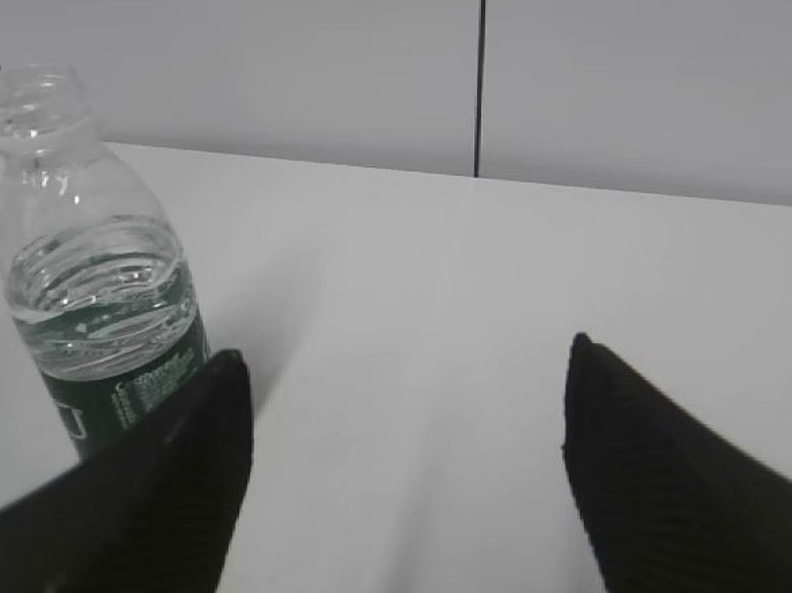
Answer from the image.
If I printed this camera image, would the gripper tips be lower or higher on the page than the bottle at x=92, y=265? Lower
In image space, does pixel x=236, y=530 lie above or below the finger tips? Below
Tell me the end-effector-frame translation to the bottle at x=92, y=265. 100 millimeters to the left, 22 millimeters down, 97 millimeters forward
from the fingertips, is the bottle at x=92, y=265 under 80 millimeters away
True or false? False
